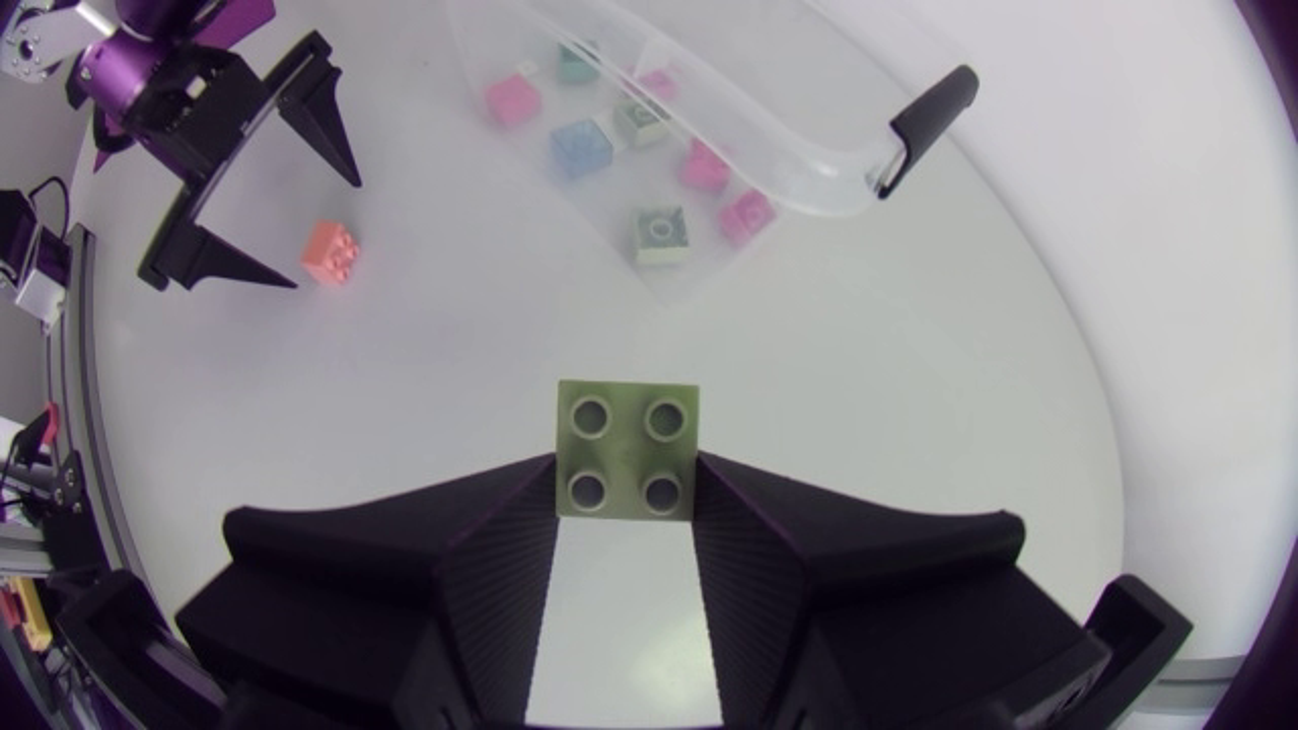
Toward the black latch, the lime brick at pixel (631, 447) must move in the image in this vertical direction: up.
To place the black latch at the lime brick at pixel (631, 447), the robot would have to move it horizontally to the left in the image.
